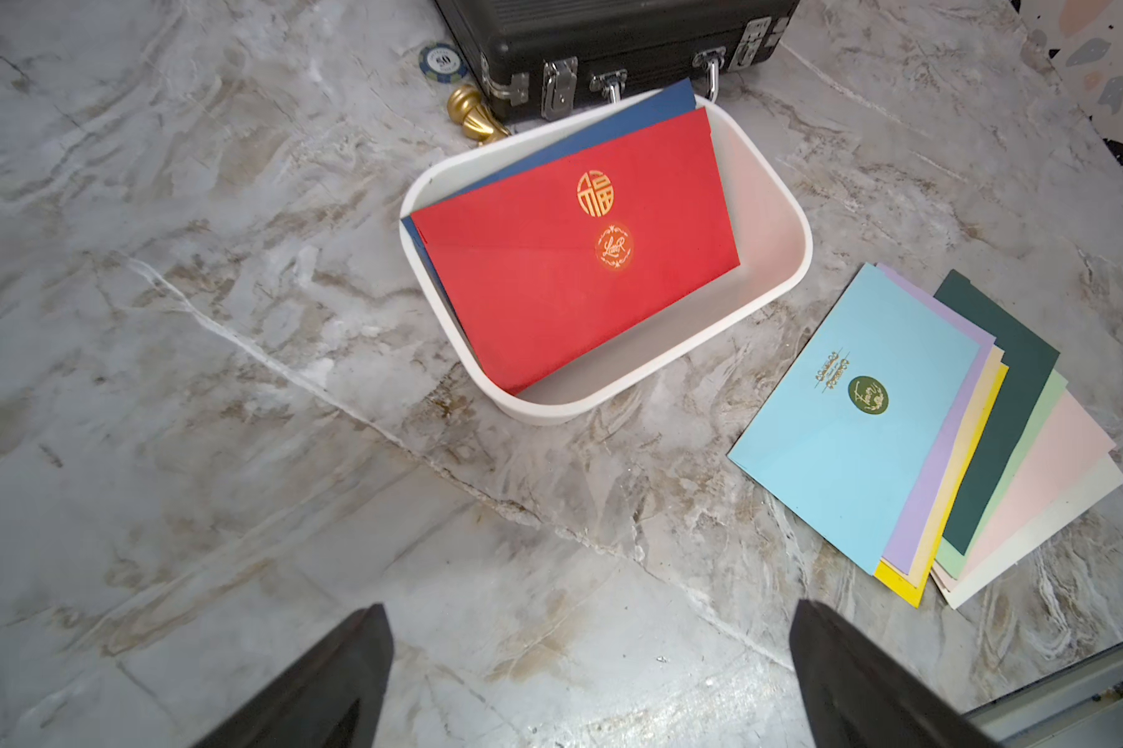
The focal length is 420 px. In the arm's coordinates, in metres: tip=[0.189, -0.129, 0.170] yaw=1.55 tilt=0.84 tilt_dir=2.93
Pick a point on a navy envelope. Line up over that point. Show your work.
Navy envelope: at (647, 110)
Where the gripper would land: (534, 581)
Offset right in the picture ≈ 0.056 m
Offset up in the picture ≈ 0.269 m
Picture right, in the arm's axes = (cos(yaw), sin(yaw)) = (cos(1.55), sin(1.55)) = (0.021, 1.000)
Picture up, in the arm's axes = (-sin(yaw), cos(yaw)) = (-1.000, 0.021)
Move = offset right * picture right + offset up * picture up = 0.056 * (0.021, 1.000) + 0.269 * (-1.000, 0.021) = (-0.268, 0.062) m
New position = tip + move = (0.189, -0.129) + (-0.268, 0.062) = (-0.079, -0.067) m
Distance to move = sqrt((-0.268)^2 + 0.062^2) = 0.275 m
Lined up already (within 0.02 m)? 0.275 >= 0.02, so no
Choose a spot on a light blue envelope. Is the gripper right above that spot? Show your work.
Light blue envelope: at (861, 427)
Where the gripper would land: (534, 581)
Offset right in the picture ≈ 0.240 m
Offset up in the picture ≈ 0.096 m
Picture right, in the arm's axes = (cos(yaw), sin(yaw)) = (cos(1.55), sin(1.55)) = (0.021, 1.000)
Picture up, in the arm's axes = (-sin(yaw), cos(yaw)) = (-1.000, 0.021)
Move = offset right * picture right + offset up * picture up = 0.240 * (0.021, 1.000) + 0.096 * (-1.000, 0.021) = (-0.091, 0.242) m
New position = tip + move = (0.189, -0.129) + (-0.091, 0.242) = (0.098, 0.113) m
Distance to move = sqrt((-0.091)^2 + 0.242^2) = 0.259 m
Lined up (within 0.02 m)? 0.259 >= 0.02, so no
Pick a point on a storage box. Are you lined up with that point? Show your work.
Storage box: at (771, 214)
Where the gripper would land: (534, 581)
Offset right in the picture ≈ 0.152 m
Offset up in the picture ≈ 0.224 m
Picture right, in the arm's axes = (cos(yaw), sin(yaw)) = (cos(1.55), sin(1.55)) = (0.021, 1.000)
Picture up, in the arm's axes = (-sin(yaw), cos(yaw)) = (-1.000, 0.021)
Move = offset right * picture right + offset up * picture up = 0.152 * (0.021, 1.000) + 0.224 * (-1.000, 0.021) = (-0.221, 0.157) m
New position = tip + move = (0.189, -0.129) + (-0.221, 0.157) = (-0.032, 0.028) m
Distance to move = sqrt((-0.221)^2 + 0.157^2) = 0.271 m
Lined up (within 0.02 m)? 0.271 >= 0.02, so no
